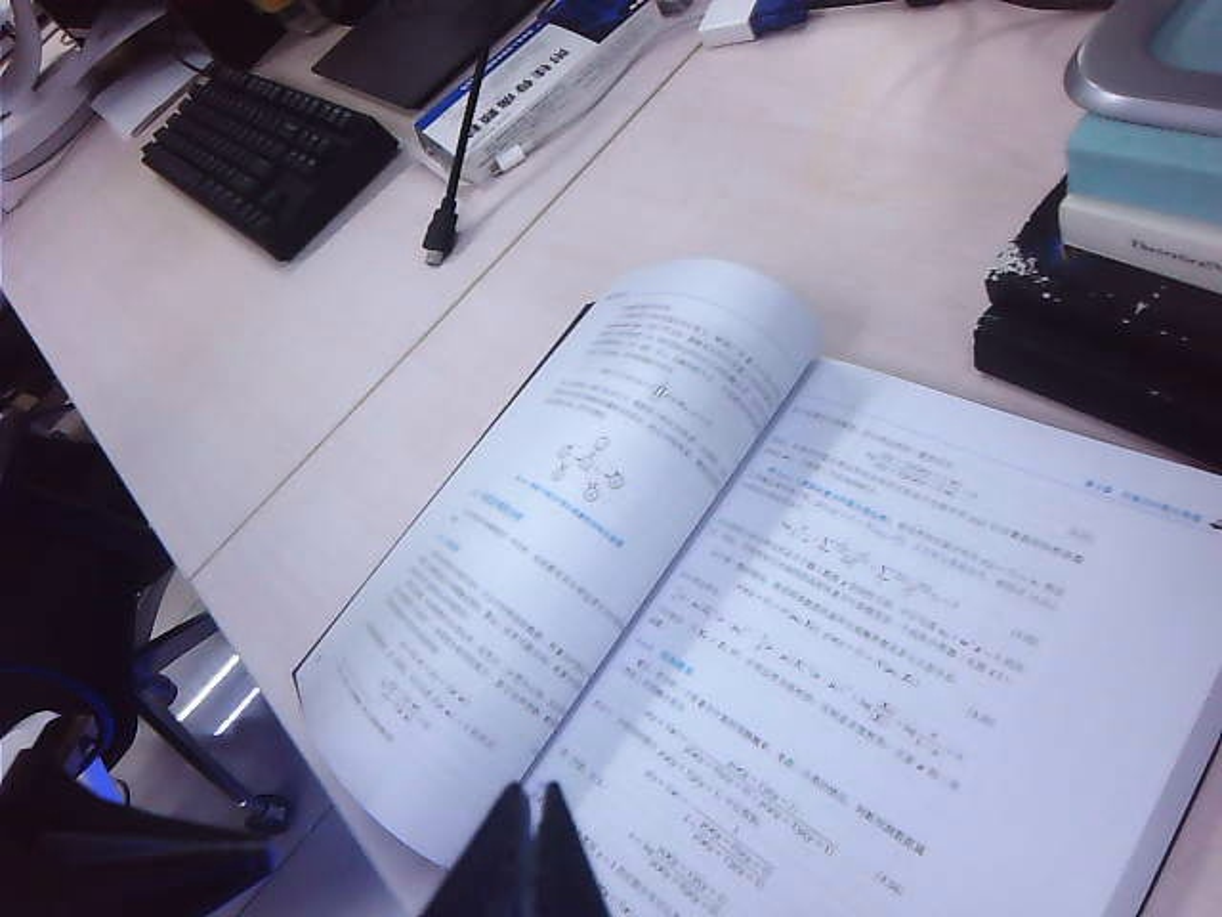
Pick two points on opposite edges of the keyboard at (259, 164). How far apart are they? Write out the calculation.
Physical span ≈ 13.4 cm
Opposite edges: (221, 218), (309, 96)
Span in the image = √((309 − 221)² + (218 − 96)²) = 150 px
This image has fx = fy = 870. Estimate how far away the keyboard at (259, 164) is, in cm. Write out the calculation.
Distance = focal length × physical span ÷ span in the image = 870 × 13.4 ÷ 150 = 77.7 cm
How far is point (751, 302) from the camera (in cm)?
36.6
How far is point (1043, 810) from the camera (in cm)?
26.5
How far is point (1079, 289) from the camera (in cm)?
32.3
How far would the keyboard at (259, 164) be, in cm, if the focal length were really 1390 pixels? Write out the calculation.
Distance = focal length × physical span ÷ span in the image = 1390 × 13.4 ÷ 150 = 124.2 cm
